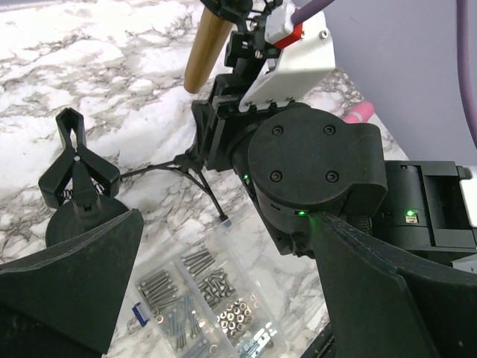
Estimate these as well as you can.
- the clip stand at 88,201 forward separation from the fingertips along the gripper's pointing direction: 4.7 centimetres
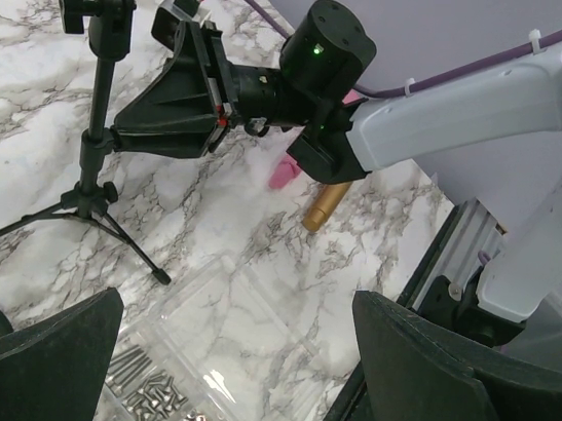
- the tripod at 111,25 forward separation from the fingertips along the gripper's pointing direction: 14.1 centimetres
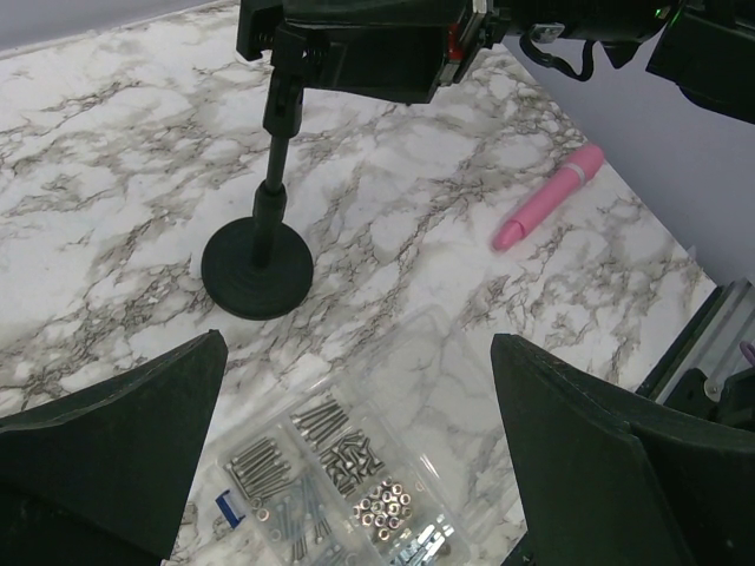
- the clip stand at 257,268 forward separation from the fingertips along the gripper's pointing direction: 22.4 centimetres
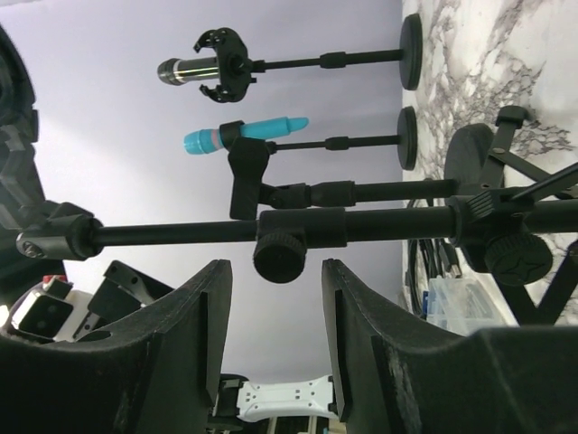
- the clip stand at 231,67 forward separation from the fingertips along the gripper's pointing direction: 41.6 centimetres
